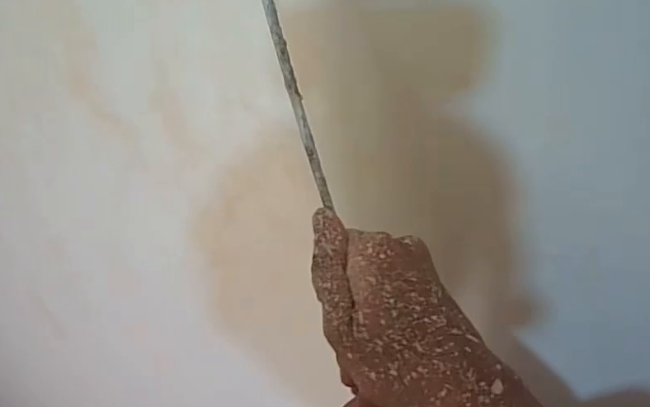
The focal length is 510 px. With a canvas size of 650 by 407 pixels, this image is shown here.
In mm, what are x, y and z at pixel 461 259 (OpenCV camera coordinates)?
(109, 47, 398)

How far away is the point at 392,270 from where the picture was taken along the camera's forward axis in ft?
0.777

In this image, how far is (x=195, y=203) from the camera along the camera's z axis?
0.430 metres

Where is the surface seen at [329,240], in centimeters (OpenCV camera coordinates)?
(0.2, 1.8, 25.1)

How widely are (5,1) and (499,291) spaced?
19.56 inches

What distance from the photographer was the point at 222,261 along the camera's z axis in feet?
1.520

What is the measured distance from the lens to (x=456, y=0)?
0.300m

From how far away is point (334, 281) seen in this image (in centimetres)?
24.3

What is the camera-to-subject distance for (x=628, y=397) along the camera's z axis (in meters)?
0.490

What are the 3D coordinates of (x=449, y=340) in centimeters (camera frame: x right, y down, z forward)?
(5.7, 6.5, 22.7)

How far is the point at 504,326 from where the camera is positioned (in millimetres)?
429

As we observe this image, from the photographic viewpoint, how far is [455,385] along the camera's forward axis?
217mm

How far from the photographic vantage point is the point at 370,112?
0.347 metres

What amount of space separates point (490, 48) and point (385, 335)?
204 millimetres
